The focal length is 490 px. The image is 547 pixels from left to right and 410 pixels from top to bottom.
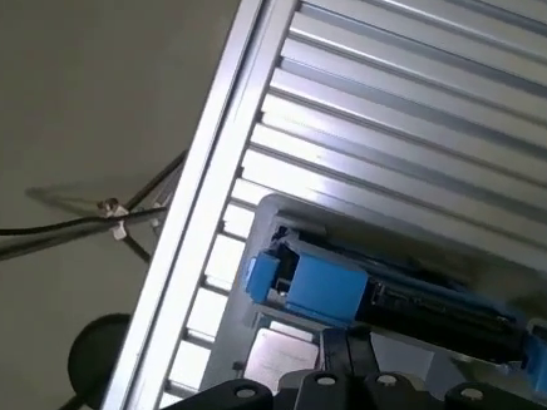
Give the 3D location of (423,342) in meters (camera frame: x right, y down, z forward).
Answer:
(0.056, 0.052, 0.182)

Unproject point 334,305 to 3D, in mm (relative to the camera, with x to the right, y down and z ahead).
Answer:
(22, 36, 178)

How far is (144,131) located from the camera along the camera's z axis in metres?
1.174

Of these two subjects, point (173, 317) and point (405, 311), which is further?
point (173, 317)

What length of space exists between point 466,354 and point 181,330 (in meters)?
0.219

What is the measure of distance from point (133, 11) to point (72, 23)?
0.149m

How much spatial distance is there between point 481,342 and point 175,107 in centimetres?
107.1

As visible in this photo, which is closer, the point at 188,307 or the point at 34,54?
the point at 188,307

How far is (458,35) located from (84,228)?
1.902 feet

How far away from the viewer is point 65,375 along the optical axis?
48.26 inches

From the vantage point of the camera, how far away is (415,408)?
3.84 inches

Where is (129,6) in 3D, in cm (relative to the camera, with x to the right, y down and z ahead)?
(-33.8, -46.7, 116.7)

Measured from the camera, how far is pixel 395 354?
328 mm

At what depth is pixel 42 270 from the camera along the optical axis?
3.971 ft

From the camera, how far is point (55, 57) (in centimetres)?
118.4

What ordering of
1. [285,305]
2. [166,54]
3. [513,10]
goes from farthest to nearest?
[166,54] > [513,10] > [285,305]

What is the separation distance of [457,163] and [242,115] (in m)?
0.150

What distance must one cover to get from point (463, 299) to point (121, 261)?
109.5 centimetres

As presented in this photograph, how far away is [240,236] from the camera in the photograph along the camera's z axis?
0.342 metres

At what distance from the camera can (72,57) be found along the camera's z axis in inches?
46.50

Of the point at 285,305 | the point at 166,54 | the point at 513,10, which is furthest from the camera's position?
the point at 166,54

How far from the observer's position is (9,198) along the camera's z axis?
120.5 centimetres

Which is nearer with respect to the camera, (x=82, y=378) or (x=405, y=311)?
(x=405, y=311)
